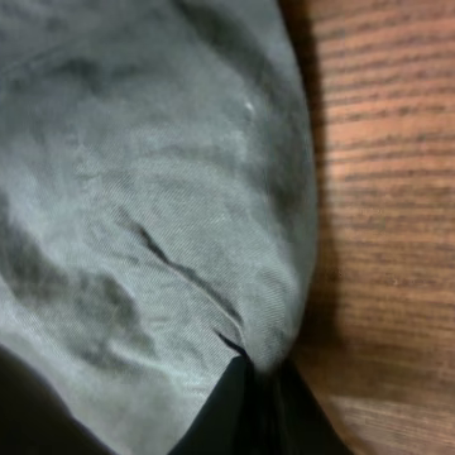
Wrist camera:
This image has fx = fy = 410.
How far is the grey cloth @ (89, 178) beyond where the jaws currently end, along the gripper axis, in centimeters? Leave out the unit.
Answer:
2.6
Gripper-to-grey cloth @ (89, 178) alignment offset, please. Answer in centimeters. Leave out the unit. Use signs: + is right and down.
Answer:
(-4.3, -3.9)
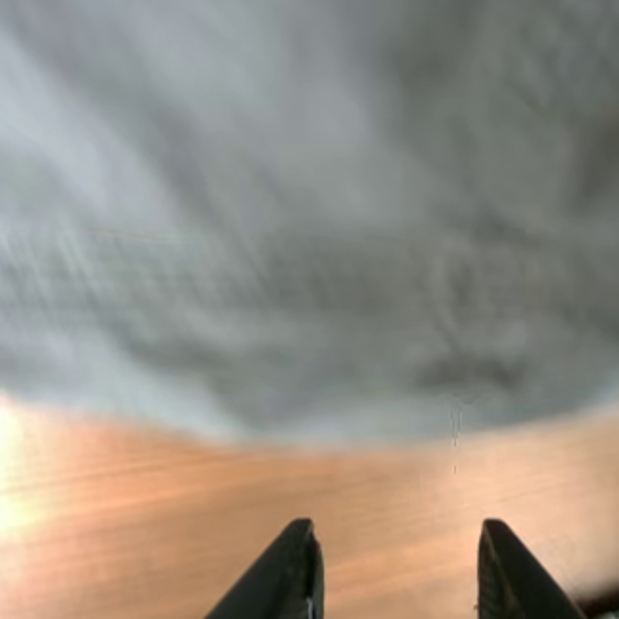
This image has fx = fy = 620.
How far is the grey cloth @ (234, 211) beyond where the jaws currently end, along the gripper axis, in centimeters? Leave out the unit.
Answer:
8.4
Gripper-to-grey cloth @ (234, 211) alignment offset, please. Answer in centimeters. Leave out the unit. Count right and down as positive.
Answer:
(-4.2, -3.0)
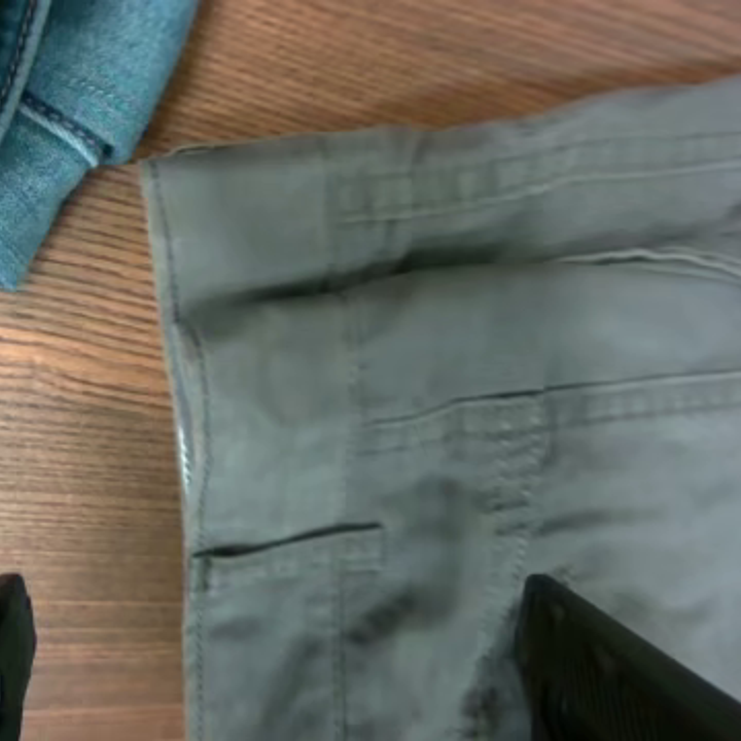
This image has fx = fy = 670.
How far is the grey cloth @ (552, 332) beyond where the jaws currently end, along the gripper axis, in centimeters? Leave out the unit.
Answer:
9.7
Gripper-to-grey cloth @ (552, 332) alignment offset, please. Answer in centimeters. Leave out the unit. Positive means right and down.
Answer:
(7.4, -0.2)
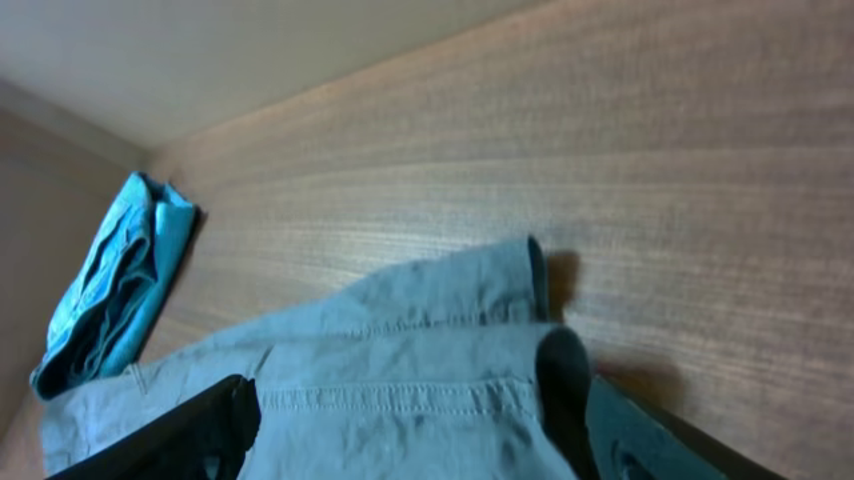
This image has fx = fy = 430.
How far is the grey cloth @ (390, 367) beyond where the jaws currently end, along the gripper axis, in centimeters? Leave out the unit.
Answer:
8.2
